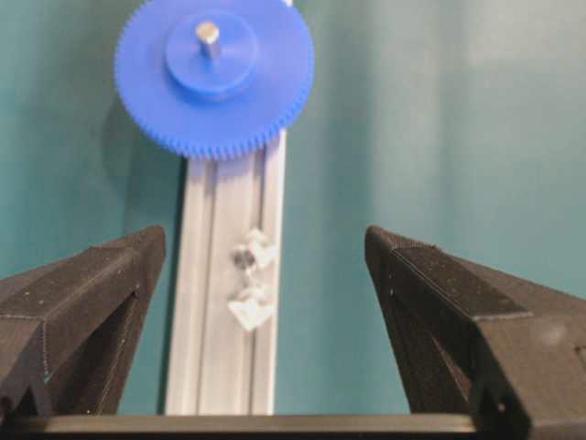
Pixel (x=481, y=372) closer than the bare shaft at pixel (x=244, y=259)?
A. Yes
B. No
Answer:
A
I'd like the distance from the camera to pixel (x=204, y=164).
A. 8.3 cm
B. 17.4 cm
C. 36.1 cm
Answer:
C
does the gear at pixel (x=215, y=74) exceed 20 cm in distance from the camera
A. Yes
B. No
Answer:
A
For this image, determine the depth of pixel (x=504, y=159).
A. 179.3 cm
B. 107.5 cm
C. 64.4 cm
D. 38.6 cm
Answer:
D
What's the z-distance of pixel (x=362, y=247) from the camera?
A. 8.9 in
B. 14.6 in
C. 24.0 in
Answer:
B
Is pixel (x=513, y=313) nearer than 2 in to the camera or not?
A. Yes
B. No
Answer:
B
